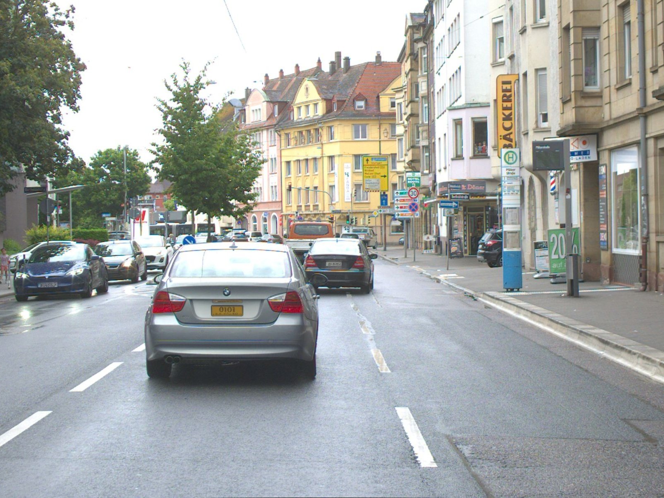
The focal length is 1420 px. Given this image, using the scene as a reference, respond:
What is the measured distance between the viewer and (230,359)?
13.4 metres

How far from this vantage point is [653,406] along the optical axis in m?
13.1

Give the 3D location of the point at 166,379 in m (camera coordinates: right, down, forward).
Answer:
(-1.61, 1.27, 13.88)

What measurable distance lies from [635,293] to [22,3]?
23985 millimetres

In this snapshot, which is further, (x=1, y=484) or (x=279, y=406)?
(x=279, y=406)

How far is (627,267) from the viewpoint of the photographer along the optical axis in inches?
1404

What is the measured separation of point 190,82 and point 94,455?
37.0 metres

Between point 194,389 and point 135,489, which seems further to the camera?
point 194,389

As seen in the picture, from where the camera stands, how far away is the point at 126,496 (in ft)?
26.6

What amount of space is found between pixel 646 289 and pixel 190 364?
65.3 ft

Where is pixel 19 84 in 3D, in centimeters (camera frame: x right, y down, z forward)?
(-954, -499, 4332)

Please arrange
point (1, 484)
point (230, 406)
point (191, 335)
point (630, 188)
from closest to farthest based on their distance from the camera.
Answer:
point (1, 484), point (230, 406), point (191, 335), point (630, 188)

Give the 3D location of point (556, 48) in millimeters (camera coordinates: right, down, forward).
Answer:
(6996, -6224, 44433)

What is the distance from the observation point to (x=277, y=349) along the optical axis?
13.4m

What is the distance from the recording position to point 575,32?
38.1 metres

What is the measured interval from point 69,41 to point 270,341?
3442 centimetres

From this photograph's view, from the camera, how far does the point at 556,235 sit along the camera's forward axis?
4647 cm

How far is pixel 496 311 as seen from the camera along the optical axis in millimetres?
28404

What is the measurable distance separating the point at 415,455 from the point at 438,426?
1.78 m

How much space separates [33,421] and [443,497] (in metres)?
4.21

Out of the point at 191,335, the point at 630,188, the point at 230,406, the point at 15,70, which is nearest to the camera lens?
the point at 230,406

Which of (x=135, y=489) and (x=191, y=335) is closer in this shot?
(x=135, y=489)

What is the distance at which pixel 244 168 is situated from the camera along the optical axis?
46373 millimetres
